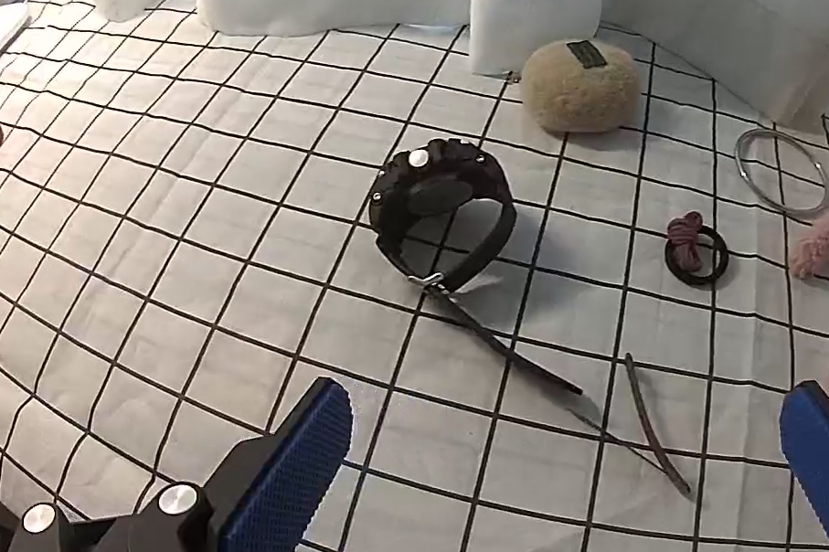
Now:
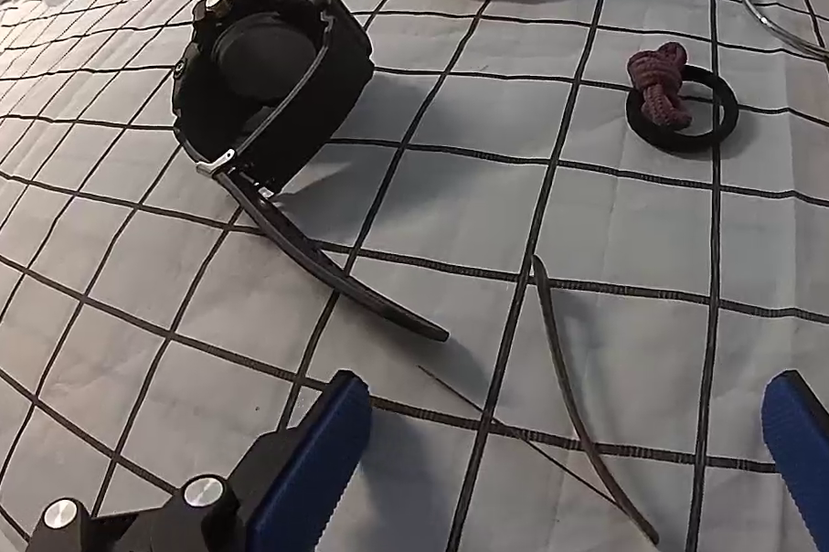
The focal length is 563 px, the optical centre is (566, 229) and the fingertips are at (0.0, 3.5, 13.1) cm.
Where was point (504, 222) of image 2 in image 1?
[598, 325]
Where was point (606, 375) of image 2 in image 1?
[658, 413]
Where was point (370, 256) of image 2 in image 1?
[524, 341]
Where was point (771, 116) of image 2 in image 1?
[746, 259]
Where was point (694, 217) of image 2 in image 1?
[700, 327]
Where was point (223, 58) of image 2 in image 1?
[413, 195]
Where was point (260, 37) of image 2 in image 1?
[442, 186]
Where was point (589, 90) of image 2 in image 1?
[640, 235]
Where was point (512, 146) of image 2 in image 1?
[598, 273]
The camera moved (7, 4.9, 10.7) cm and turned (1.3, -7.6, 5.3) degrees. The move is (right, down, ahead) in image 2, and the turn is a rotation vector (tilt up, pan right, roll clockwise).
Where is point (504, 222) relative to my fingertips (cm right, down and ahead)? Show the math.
Match in image 1: (598, 325)
Lens distortion: small
Without the rotation = (598, 325) rotated by (-1.3, 7.6, -5.3) degrees = (684, 333)
Shift in x = 684 - 504 = 180 px
Pixels from centre = 684 - 566 = 118 px
Depth = (focal length · move right - pixels from centre · move ahead) / shift = (563 · 7 - 118 · 10.7) / 180 = (3941 - 1262.6) / 180 = 2678.4 / 180 = 14.9 cm
Right of the camera = (x - centre x) · depth / focal length = (504 - 566) · 14.9 / 563 = -1.6 cm
Down from the camera = (y - centre y) · depth / focal length = (222 - 229) · 14.9 / 563 = -0.2 cm
Offset = (right, down, depth) - fingertips = (-1.6, -0.2, 14.9) - (0.0, 3.5, 13.1) = (-1.6, -3.7, 1.8) cm
Would closing now pinch that exact spot? no
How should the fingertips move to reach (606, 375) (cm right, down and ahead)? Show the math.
Match in image 1: (658, 413)
Lens distortion: small
Without the rotation = (658, 413) rotated by (-1.3, 7.6, -5.3) degrees = (756, 420)
Shift in x = 756 - 606 = 150 px
Pixels from centre = 756 - 566 = 190 px
Depth = (focal length · move right - pixels from centre · move ahead) / shift = (563 · 7 - 190 · 10.7) / 150 = (3941 - 2033) / 150 = 1908 / 150 = 12.7 cm
Right of the camera = (x - centre x) · depth / focal length = (606 - 566) · 12.7 / 563 = 0.9 cm
Down from the camera = (y - centre y) · depth / focal length = (375 - 229) · 12.7 / 563 = 3.3 cm
Offset = (right, down, depth) - fingertips = (0.9, 3.3, 12.7) - (0.0, 3.5, 13.1) = (0.9, -0.2, -0.4) cm
Would closing now pinch that exact spot? yes
